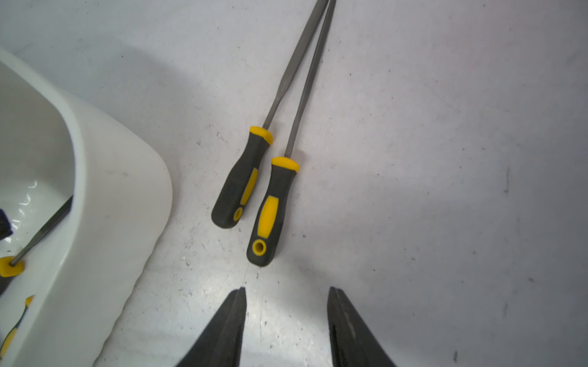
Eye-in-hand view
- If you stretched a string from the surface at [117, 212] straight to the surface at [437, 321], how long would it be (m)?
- 0.171 m
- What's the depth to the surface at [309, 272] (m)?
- 0.124 m
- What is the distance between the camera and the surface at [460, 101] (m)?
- 0.116 m
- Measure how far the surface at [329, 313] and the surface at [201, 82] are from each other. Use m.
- 0.168 m
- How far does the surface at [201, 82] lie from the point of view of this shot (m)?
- 0.159 m
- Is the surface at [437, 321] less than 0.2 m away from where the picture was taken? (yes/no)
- yes
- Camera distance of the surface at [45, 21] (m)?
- 0.215 m
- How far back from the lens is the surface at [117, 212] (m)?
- 0.103 m
